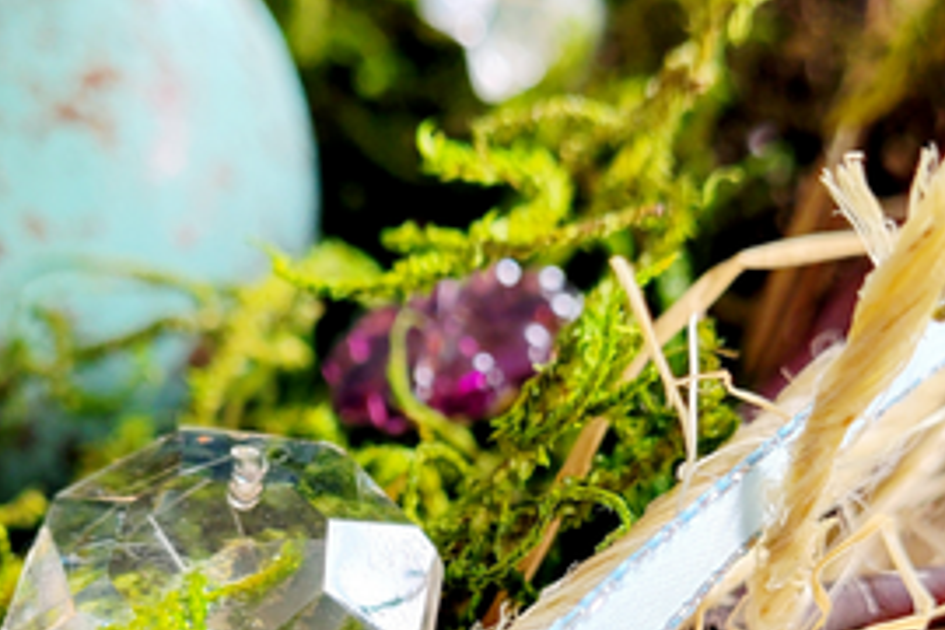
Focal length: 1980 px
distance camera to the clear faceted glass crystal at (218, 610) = 5.9 cm
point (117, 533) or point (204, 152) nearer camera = point (117, 533)
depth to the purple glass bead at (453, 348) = 7.6 cm
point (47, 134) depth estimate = 7.8 cm
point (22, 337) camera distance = 7.9 cm
